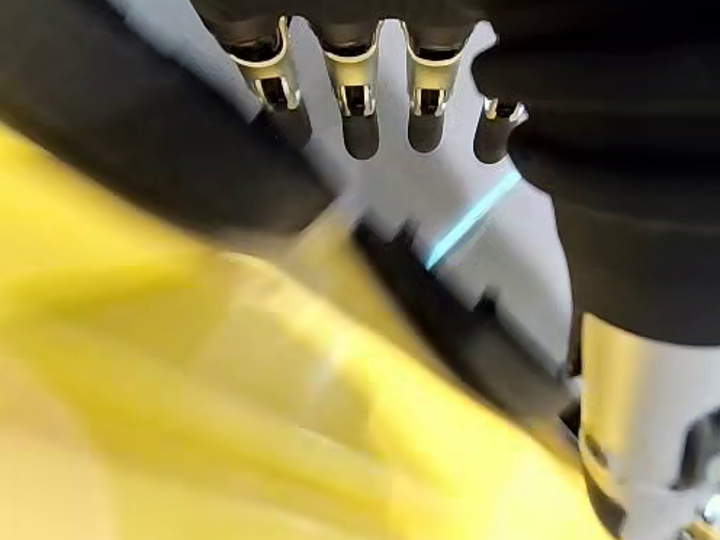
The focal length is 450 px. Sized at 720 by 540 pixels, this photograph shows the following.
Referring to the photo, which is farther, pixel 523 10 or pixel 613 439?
pixel 613 439

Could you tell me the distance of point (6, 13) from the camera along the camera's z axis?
0.155 metres

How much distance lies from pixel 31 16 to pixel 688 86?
0.633 feet

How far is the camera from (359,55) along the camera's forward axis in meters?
0.148

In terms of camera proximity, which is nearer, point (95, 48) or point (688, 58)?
point (688, 58)

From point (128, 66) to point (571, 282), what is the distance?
0.545 feet

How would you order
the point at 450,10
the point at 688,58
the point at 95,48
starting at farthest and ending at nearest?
the point at 95,48
the point at 450,10
the point at 688,58

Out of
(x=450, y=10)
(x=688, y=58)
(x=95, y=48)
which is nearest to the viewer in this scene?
(x=688, y=58)

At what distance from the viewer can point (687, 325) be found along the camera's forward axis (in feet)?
0.195

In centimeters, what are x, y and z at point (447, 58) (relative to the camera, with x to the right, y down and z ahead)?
(2.8, -6.6, 14.1)

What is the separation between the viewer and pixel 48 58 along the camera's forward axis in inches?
6.35

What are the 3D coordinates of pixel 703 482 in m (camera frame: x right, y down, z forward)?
(0.058, 0.036, 0.074)

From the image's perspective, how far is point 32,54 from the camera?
0.526ft

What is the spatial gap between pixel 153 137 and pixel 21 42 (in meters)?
0.049

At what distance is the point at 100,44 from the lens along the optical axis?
161 mm

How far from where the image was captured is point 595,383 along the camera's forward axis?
0.245ft

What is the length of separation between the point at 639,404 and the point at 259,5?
9.2cm

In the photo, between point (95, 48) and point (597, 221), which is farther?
point (95, 48)

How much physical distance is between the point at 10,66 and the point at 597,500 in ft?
0.709

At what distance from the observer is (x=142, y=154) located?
176 millimetres

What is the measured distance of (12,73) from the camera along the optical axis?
163mm

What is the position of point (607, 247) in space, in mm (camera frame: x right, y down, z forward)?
(33, -3, 60)

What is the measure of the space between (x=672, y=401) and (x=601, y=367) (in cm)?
1.0
